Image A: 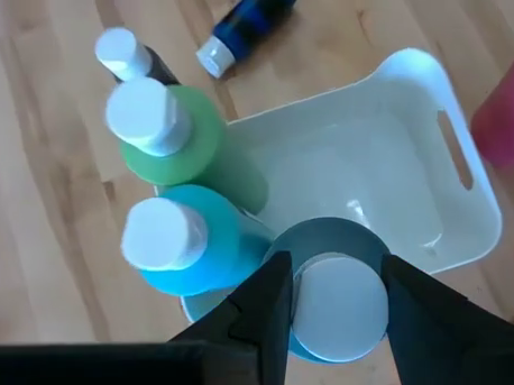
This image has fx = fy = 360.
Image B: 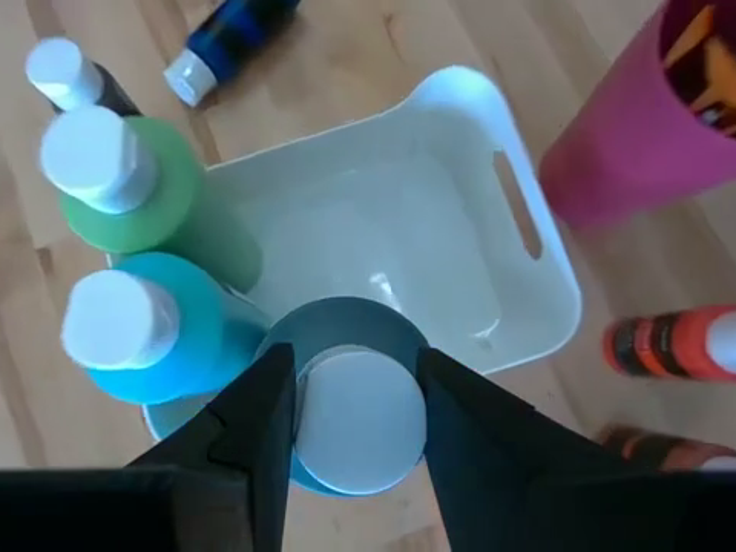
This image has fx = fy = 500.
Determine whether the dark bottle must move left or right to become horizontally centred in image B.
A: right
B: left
A: right
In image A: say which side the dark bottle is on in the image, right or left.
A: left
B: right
A: left
